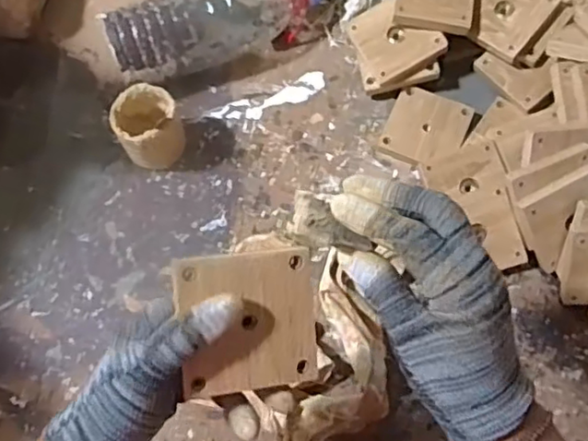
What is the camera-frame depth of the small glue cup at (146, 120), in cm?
65.2
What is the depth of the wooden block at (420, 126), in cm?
67.7
